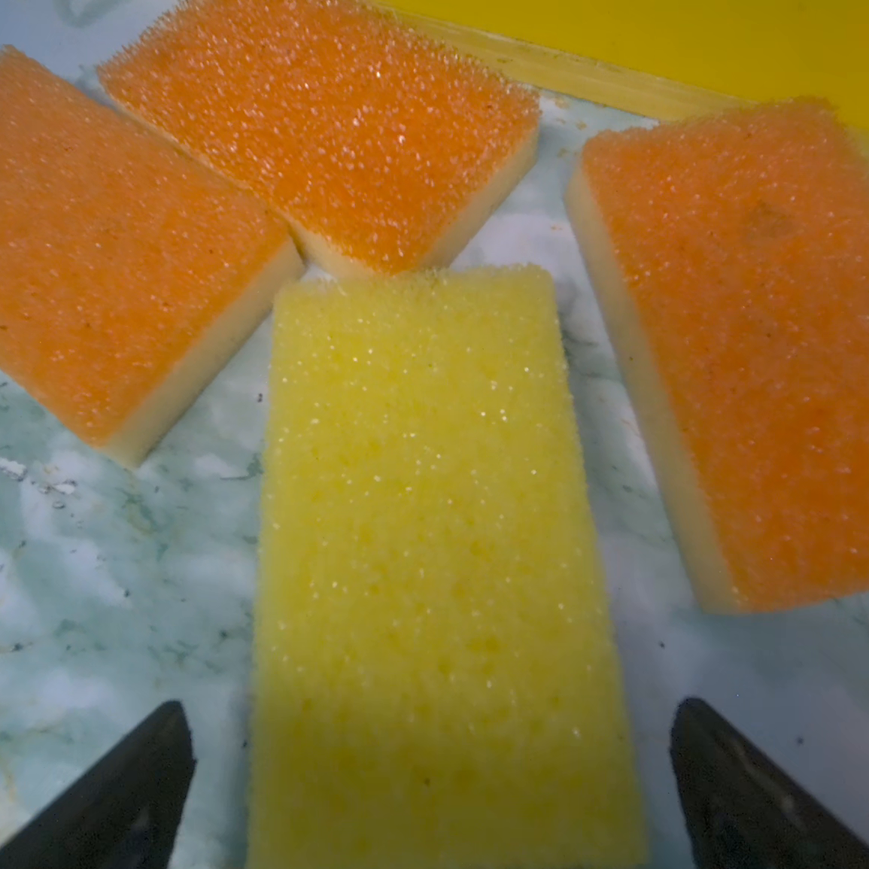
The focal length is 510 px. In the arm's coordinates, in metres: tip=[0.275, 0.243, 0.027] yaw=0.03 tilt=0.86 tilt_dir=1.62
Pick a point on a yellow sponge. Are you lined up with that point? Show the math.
Yellow sponge: at (442, 731)
Spot straight below the gripper: (414, 731)
Offset right in the picture: about 0.006 m
Offset up in the picture: about 0.001 m
Picture right, in the arm's axes = (cos(yaw), sin(yaw)) = (cos(0.03), sin(0.03)) = (1.000, 0.030)
Picture up, in the arm's axes = (-sin(yaw), cos(yaw)) = (-0.030, 1.000)
Move = offset right * picture right + offset up * picture up = 0.006 * (1.000, 0.030) + 0.001 * (-0.030, 1.000) = (0.006, 0.001) m
Goal = tip + move = (0.275, 0.243) + (0.006, 0.001) = (0.281, 0.244) m
Length of the move = sqrt(0.006^2 + 0.001^2) = 0.006 m
Lined up (within 0.02 m)? 0.006 < 0.02, so yes
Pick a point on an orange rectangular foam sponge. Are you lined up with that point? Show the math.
Orange rectangular foam sponge: at (849, 456)
Spot straight below the gripper: (414, 731)
Offset right in the picture: about 0.094 m
Offset up in the picture: about 0.050 m
Picture right, in the arm's axes = (cos(yaw), sin(yaw)) = (cos(0.03), sin(0.03)) = (1.000, 0.030)
Picture up, in the arm's axes = (-sin(yaw), cos(yaw)) = (-0.030, 1.000)
Move = offset right * picture right + offset up * picture up = 0.094 * (1.000, 0.030) + 0.050 * (-0.030, 1.000) = (0.092, 0.053) m
Goal = tip + move = (0.275, 0.243) + (0.092, 0.053) = (0.367, 0.296) m
Length of the move = sqrt(0.092^2 + 0.053^2) = 0.106 m
Lined up (within 0.02 m)? 0.106 >= 0.02, so no
